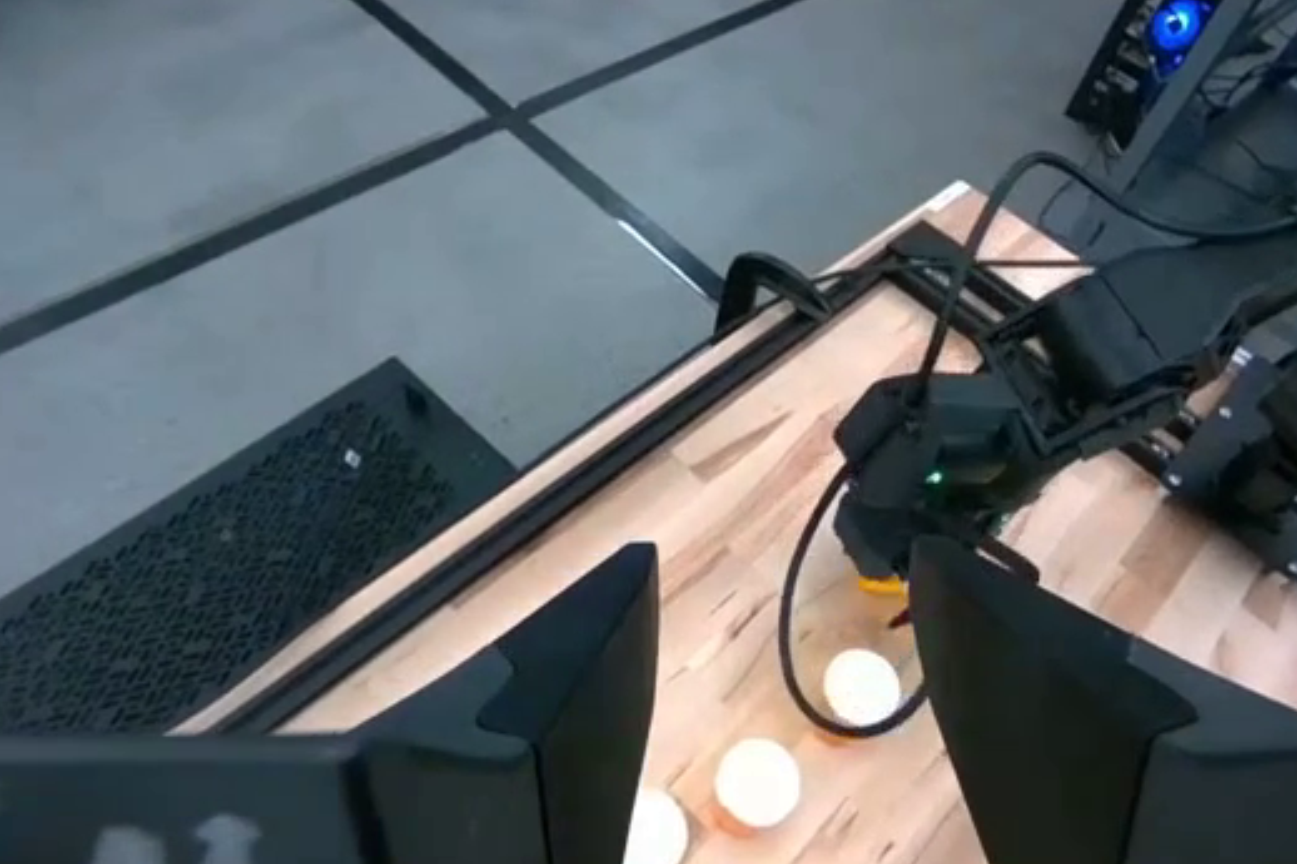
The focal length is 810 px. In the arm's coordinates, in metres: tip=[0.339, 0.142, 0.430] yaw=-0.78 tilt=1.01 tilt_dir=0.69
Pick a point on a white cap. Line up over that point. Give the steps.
White cap: at (757, 775)
Where the gripper would land: below the image
Gap right in the image ≈ 0.075 m
Gap up in the image ≈ 0.071 m
Image right, in the arm's axes = (cos(yaw), sin(yaw)) = (cos(-0.78), sin(-0.78)) = (0.711, -0.703)
Image up, in the arm's axes = (-sin(yaw), cos(yaw)) = (0.703, 0.711)
Move = gap right × image right + gap up × image up = 0.075 × (0.711, -0.703) + 0.071 × (0.703, 0.711) = (0.103, -0.002) m
Goal = tip + move = (0.339, 0.142) + (0.103, -0.002) = (0.442, 0.140) m
Distance to move = √(0.103² + (-0.002)²) = 0.103 m
Lined up to begin with (within 0.02 m)? 0.103 ≥ 0.02, so no
